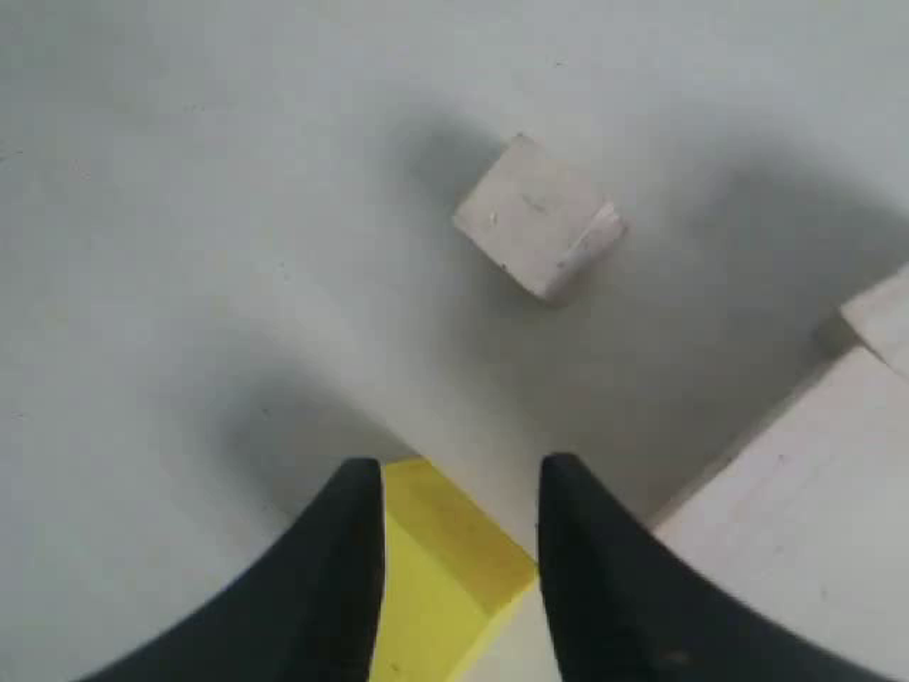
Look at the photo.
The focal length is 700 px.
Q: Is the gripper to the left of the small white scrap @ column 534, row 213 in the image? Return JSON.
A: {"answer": true}
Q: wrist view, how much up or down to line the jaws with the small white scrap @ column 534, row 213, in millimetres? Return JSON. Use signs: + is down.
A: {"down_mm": -24}
